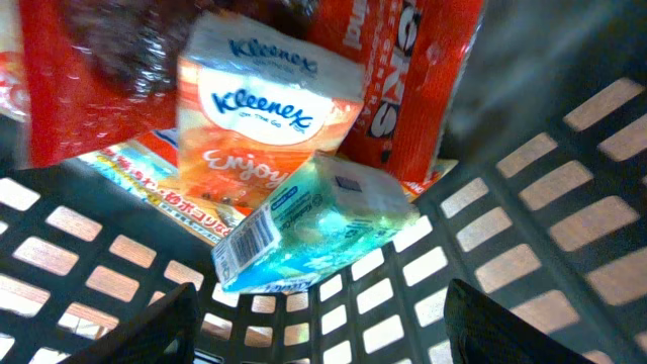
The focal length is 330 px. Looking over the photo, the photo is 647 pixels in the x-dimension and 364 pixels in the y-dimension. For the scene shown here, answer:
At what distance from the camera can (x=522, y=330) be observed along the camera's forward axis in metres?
0.07

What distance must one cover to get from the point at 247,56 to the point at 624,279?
0.14 m

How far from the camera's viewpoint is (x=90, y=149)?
4.35 inches

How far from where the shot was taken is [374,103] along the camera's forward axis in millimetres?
129

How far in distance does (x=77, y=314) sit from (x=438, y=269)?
0.19 meters

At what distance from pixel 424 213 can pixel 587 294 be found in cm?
8.7

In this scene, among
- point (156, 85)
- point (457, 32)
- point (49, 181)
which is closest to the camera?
point (156, 85)

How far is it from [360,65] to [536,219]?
104 mm

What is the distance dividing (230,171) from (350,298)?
0.12 m

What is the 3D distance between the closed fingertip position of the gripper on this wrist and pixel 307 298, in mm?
151

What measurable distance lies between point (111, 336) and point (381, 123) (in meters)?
0.11

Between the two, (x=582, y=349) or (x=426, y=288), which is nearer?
(x=582, y=349)

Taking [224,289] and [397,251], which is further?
[397,251]

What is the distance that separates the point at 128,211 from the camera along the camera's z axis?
0.679ft

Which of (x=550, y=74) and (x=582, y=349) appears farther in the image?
(x=550, y=74)

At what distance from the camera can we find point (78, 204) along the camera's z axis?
0.636 ft

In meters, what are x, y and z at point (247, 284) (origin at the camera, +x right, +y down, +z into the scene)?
(-0.032, 0.042, 0.136)

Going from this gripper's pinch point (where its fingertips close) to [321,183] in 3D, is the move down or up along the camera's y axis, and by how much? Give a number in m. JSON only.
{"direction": "up", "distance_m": 0.033}

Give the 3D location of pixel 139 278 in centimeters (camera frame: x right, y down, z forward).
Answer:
(-11.3, 5.8, 19.8)

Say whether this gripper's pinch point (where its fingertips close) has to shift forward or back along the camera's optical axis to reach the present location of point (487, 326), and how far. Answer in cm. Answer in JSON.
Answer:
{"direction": "back", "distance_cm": 2.4}

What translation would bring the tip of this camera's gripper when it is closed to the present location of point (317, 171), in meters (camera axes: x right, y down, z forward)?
(-0.001, -0.038, 0.016)

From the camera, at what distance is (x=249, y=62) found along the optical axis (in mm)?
94

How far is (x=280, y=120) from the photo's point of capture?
0.10 m

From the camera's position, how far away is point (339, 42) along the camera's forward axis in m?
0.11

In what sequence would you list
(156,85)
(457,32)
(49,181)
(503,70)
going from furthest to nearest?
1. (49,181)
2. (503,70)
3. (457,32)
4. (156,85)

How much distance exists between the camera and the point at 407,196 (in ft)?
0.55

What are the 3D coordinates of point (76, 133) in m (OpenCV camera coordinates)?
(-0.080, -0.016, 0.105)
